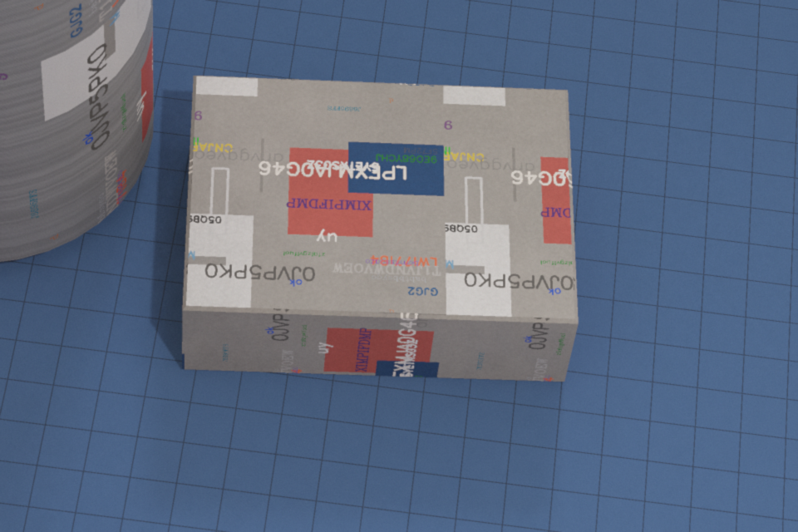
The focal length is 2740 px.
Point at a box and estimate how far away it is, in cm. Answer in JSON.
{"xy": [379, 230], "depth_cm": 61.8}
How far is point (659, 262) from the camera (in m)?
0.65
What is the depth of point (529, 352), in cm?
61.9
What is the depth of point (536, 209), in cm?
62.4
